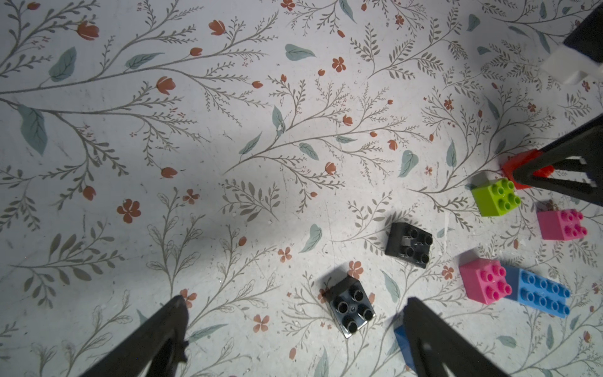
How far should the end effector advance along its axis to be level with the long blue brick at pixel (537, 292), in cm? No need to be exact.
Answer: ~9 cm
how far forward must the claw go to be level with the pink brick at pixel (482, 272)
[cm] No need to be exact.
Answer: ~9 cm
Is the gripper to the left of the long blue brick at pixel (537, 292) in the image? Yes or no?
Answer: Yes
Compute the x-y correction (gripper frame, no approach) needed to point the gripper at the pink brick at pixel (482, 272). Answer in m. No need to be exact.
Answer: Right: 0.18 m, down: 0.08 m
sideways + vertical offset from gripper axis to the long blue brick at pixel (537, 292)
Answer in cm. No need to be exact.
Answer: Right: 25 cm, down: 10 cm
